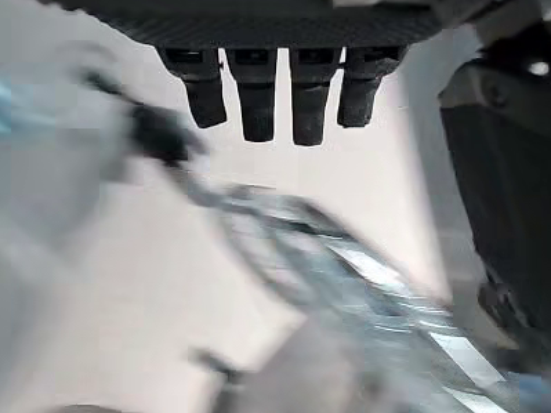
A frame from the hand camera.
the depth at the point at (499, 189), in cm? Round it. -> ~7 cm.
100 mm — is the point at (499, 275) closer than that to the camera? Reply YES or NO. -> YES.
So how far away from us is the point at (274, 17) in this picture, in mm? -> ~64 mm.
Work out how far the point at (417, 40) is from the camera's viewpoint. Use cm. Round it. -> ~7 cm.
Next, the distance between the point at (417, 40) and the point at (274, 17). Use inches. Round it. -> ~1 in.
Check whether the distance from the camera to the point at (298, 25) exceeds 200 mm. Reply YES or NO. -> NO.
